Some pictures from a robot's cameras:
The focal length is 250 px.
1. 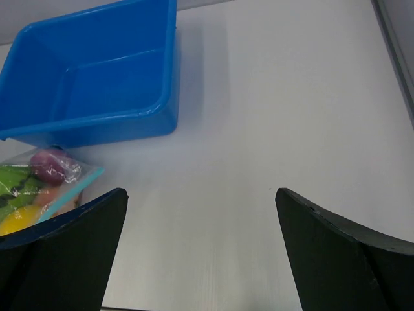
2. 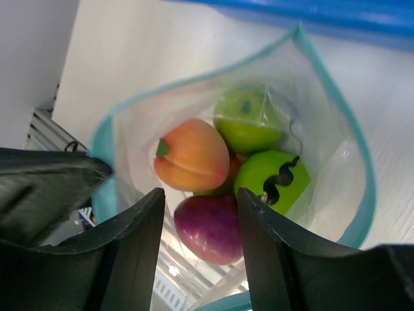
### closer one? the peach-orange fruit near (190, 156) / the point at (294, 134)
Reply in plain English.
That would be the peach-orange fruit near (190, 156).

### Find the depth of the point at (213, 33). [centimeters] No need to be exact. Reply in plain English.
The depth is 35 cm.

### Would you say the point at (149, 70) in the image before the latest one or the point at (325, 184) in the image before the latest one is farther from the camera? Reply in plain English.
The point at (149, 70) in the image before the latest one sits farther back.

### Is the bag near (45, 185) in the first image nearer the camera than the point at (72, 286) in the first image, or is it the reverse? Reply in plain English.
The point at (72, 286) in the first image is closer.

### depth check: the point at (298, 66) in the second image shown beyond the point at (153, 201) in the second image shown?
Yep

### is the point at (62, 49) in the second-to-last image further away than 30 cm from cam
Yep

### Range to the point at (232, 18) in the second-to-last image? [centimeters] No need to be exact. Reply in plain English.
Close to 62 cm.

